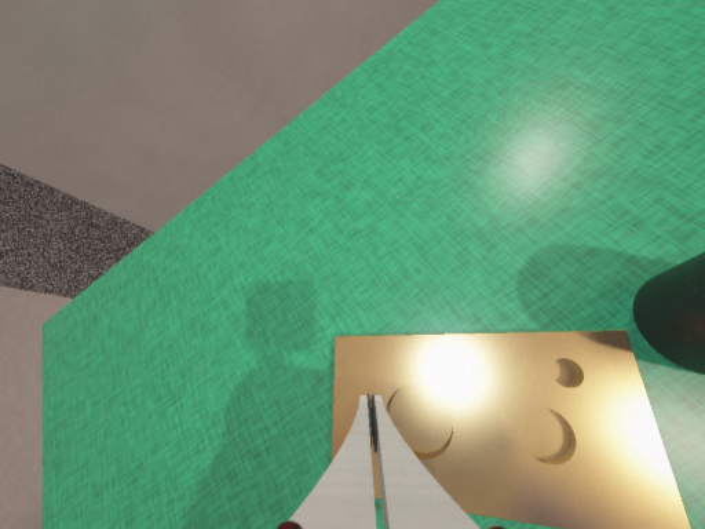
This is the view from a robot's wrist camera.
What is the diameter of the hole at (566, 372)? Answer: 0.012 m
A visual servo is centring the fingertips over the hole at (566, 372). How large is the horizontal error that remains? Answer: 0.078 m
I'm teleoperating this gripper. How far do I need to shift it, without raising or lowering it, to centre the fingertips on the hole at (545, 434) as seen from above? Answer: 0.066 m
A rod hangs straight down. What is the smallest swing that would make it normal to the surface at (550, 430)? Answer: 0 degrees
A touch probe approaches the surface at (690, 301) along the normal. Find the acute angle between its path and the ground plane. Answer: 1 degree
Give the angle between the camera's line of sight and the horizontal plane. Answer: 63 degrees
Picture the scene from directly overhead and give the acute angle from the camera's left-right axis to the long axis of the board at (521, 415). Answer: 1 degree
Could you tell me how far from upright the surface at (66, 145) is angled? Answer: 0 degrees
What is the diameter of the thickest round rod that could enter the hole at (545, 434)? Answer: 0.020 m
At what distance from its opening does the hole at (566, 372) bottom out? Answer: 0.009 m
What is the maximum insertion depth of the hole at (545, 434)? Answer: 0.005 m
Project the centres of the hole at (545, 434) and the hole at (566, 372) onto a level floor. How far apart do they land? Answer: 0.026 m
